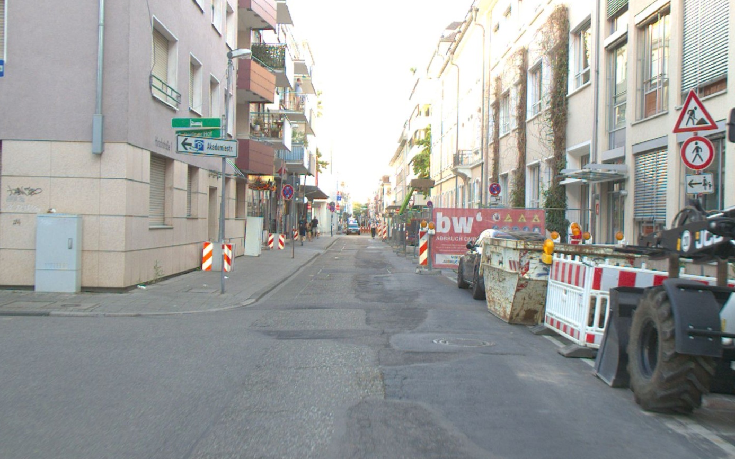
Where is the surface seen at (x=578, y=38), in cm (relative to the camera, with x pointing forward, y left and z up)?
(2905, -723, 623)

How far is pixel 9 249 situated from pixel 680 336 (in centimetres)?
1356

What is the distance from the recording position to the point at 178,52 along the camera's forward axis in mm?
20949

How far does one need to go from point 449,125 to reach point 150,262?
2061 inches

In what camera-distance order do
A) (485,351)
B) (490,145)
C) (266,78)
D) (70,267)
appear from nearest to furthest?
(485,351)
(70,267)
(266,78)
(490,145)

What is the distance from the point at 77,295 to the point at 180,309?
2.38 meters

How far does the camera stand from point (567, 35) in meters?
29.2

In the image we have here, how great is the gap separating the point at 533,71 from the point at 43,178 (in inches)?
964

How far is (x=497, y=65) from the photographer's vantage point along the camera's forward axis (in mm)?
45603

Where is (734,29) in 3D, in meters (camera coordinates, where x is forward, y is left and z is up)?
(16.16, -6.99, 3.63)

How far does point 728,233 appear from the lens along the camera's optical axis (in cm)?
724

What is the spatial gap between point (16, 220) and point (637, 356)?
510 inches

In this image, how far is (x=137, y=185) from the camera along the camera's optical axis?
17270 mm

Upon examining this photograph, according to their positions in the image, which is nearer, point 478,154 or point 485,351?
point 485,351

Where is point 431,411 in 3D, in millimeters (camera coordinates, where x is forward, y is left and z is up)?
(6871, -510, -1394)

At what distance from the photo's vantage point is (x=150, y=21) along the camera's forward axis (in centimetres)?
1802

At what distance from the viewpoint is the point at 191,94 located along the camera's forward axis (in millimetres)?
22309

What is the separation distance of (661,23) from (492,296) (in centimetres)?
932

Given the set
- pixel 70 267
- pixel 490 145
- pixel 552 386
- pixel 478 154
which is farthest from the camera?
pixel 478 154

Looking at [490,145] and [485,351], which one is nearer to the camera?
[485,351]

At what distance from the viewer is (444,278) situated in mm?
23459

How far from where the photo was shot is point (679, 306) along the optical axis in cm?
683

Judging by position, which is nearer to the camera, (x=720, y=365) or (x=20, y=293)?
(x=720, y=365)
